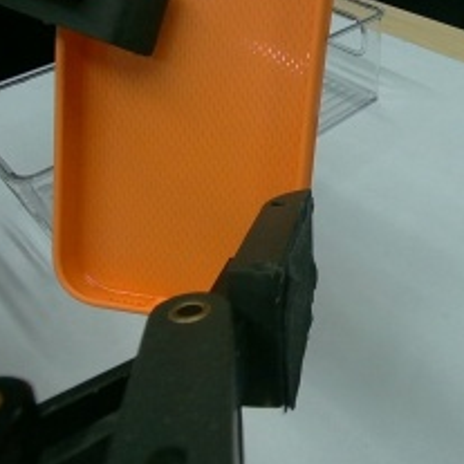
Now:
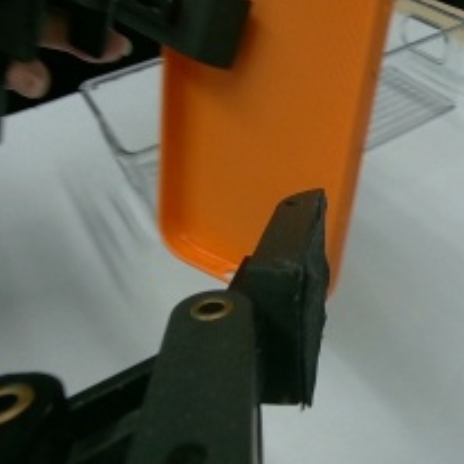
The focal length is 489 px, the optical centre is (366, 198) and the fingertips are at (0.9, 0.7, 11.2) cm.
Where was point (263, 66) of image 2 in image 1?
[189, 51]
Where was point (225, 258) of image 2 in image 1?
[143, 293]
